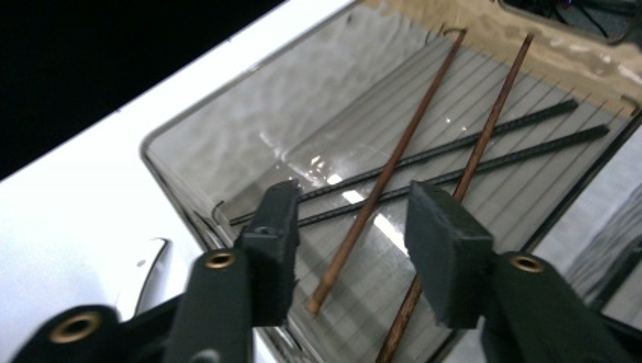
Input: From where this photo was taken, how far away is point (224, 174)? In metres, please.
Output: 0.214 m
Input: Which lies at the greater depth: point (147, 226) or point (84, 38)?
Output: point (84, 38)
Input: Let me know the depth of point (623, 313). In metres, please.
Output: 0.156 m
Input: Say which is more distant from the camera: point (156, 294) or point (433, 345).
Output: point (156, 294)
